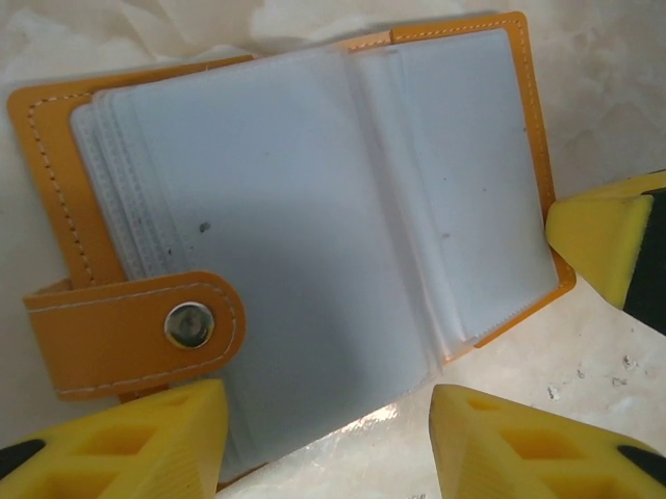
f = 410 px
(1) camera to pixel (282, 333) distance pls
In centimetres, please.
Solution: About 9.8 centimetres.
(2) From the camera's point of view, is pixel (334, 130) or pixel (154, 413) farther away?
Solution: Pixel (334, 130).
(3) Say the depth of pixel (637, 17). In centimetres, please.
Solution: About 18.4 centimetres.
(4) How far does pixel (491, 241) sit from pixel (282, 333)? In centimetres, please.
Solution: About 7.7 centimetres.
